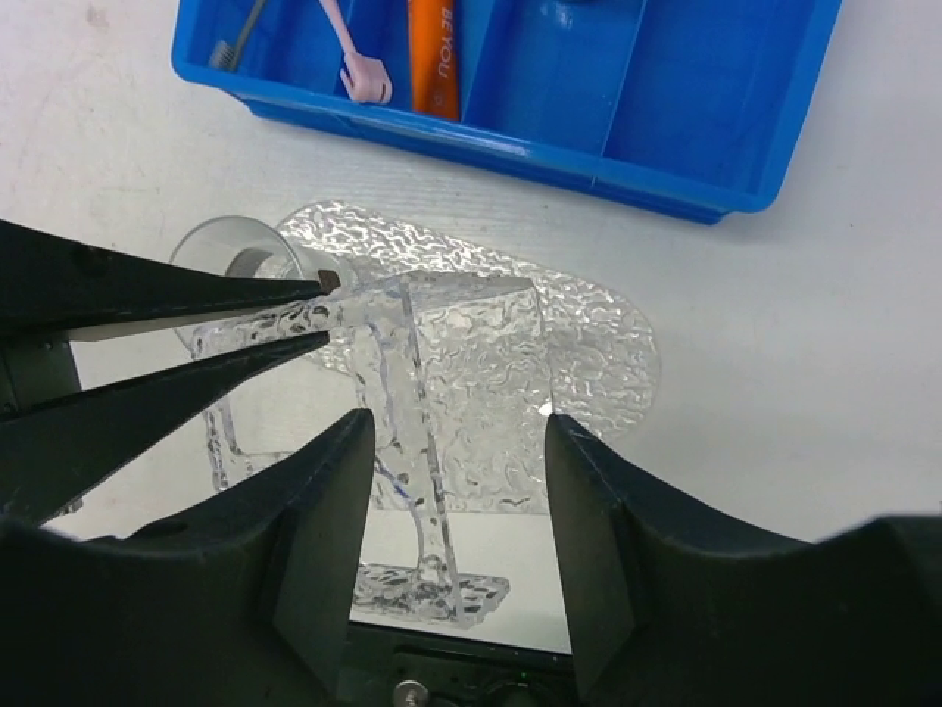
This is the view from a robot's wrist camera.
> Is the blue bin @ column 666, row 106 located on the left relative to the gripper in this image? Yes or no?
no
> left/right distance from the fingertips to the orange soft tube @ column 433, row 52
1.9 cm left
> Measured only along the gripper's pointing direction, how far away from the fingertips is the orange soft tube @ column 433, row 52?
29.3 cm
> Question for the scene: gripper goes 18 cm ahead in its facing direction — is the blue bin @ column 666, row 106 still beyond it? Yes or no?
yes
